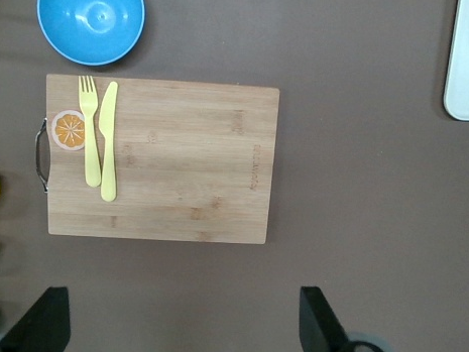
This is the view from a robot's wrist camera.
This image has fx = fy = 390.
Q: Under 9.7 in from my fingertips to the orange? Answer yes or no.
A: no
